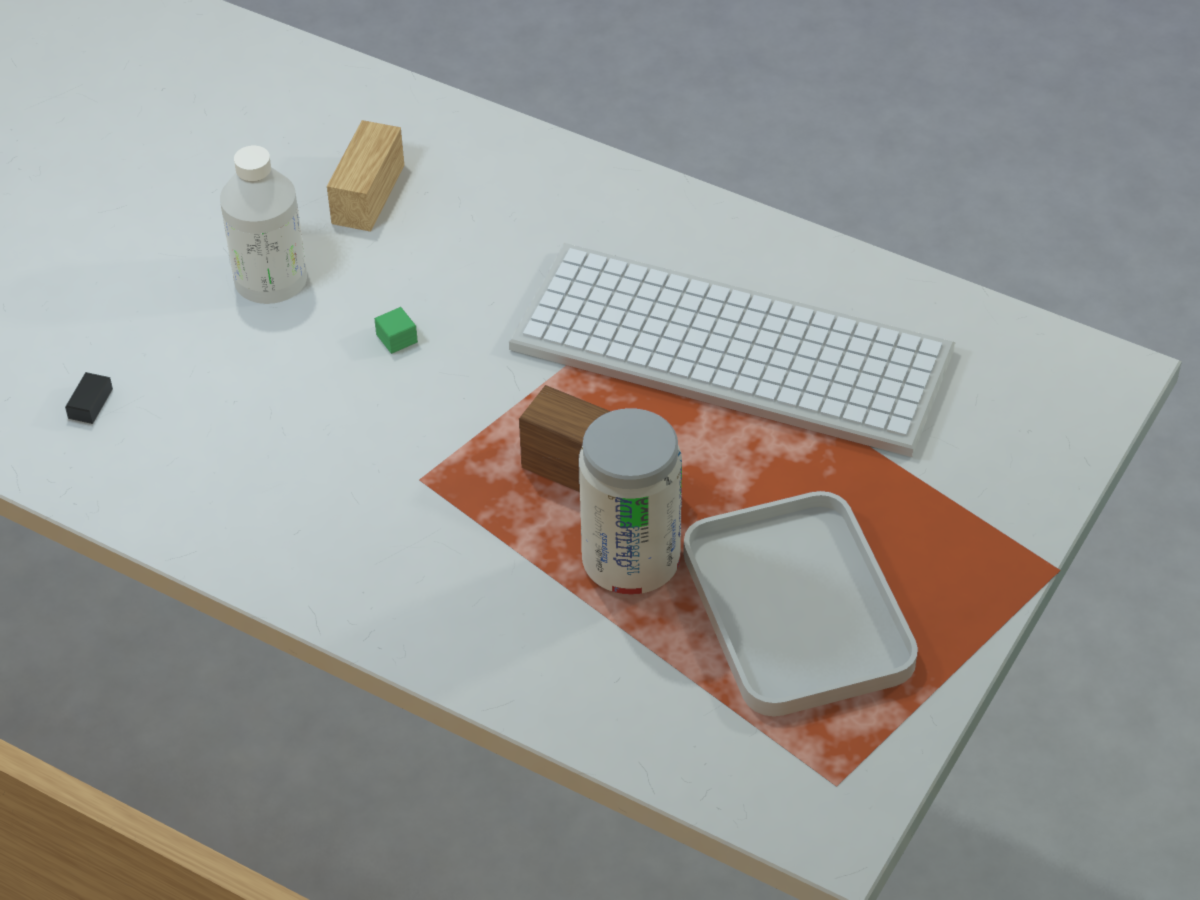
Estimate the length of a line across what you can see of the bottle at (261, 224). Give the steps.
Real span ≈ 6.4 cm
Edges: (225, 229), (299, 219)
Span in the image = √((299 − 225)² + (229 − 219)²) = 75 px
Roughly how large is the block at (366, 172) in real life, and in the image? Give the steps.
Real span ≈ 10.5 cm
Edges: (340, 225), (390, 125)
Span in the image = √((390 − 340)² + (225 − 125)²) = 112 px
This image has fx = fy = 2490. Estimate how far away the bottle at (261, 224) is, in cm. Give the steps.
Distance from the camera = focal length × real span ÷ span in the image = 2490 × 6.4 ÷ 75 = 212.5 cm
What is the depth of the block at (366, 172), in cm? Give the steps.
Distance from the camera = focal length × real span ÷ span in the image = 2490 × 10.5 ÷ 112 = 233.4 cm
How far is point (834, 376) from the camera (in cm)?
209.0
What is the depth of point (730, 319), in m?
2.13
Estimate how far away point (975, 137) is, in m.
3.48
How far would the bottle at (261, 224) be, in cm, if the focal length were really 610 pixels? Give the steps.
Distance from the camera = focal length × real span ÷ span in the image = 610 × 6.4 ÷ 75 = 52.1 cm
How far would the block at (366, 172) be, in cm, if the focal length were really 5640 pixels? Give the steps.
Distance from the camera = focal length × real span ÷ span in the image = 5640 × 10.5 ÷ 112 = 528.8 cm
